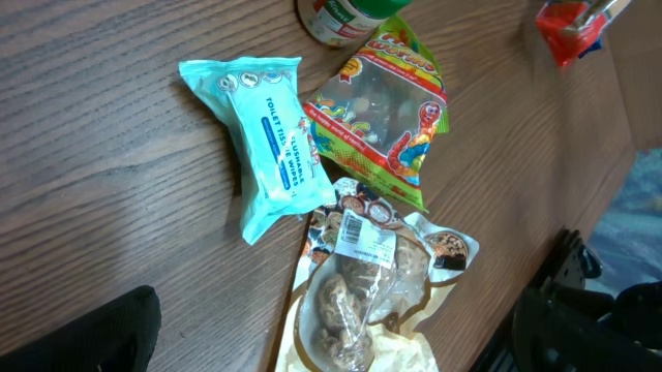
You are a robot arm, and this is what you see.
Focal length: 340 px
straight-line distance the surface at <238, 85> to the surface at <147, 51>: 69 millimetres
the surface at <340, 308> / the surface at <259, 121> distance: 152 millimetres
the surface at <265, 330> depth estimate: 75 millimetres
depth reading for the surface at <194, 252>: 232 millimetres
